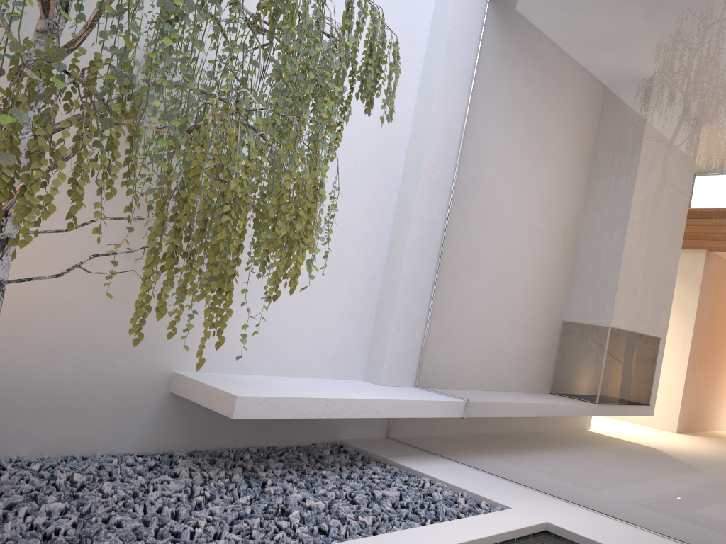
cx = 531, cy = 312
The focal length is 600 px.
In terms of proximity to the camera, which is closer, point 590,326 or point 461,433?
point 590,326

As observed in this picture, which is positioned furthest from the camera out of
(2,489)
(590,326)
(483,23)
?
(483,23)

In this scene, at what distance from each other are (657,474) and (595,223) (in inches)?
54.6

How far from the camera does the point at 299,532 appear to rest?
88.0 inches

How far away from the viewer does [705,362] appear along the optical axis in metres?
2.84

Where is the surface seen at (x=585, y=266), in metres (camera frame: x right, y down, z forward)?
(0.30, -0.26, 3.34)

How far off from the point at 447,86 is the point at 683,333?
234 cm

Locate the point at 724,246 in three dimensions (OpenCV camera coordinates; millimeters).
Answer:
(926, -314, 2863)

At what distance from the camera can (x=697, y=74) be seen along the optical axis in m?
3.09

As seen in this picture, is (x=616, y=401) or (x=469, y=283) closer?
(x=616, y=401)

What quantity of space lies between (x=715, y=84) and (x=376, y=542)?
8.57ft

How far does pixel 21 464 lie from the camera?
2516 millimetres

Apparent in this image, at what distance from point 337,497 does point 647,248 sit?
1.94 meters

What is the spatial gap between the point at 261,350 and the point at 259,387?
48 centimetres

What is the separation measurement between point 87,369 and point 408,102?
7.83 ft

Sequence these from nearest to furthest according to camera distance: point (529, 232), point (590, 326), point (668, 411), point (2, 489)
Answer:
point (2, 489) → point (668, 411) → point (590, 326) → point (529, 232)

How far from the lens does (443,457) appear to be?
378 centimetres

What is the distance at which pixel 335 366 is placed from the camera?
376 cm

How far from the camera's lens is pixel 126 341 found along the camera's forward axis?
9.33 ft

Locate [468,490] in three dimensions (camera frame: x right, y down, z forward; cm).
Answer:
(-31, 93, 311)

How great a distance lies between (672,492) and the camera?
9.34 ft

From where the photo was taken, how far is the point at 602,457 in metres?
3.10
